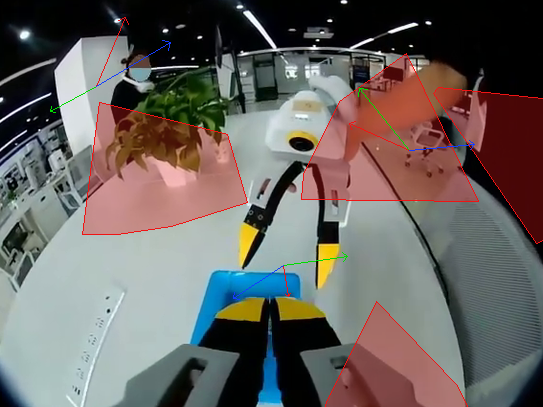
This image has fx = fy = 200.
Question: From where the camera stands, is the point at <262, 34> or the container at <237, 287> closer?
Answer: container at <237, 287>

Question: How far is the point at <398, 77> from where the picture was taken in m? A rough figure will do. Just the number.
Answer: 3.5

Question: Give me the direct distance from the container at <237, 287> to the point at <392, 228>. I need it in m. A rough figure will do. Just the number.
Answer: 0.3

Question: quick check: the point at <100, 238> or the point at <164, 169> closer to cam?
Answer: point at <100, 238>

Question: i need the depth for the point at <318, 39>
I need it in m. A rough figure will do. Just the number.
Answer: 4.2

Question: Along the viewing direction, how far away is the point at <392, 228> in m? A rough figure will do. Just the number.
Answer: 0.4

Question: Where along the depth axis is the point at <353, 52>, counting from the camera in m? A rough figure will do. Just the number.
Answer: 4.3

